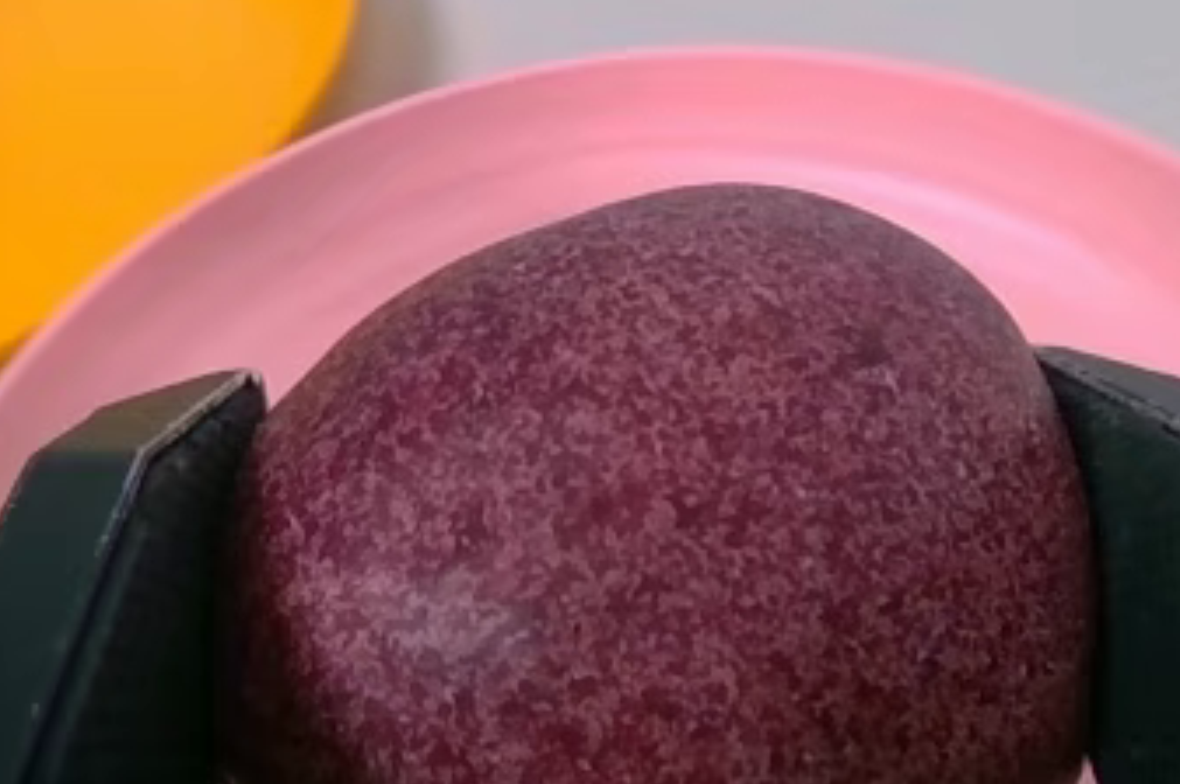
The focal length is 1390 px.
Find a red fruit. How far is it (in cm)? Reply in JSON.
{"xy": [663, 614], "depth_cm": 7.4}
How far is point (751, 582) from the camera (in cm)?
7.5
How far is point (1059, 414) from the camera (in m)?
0.09
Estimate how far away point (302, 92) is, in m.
0.26
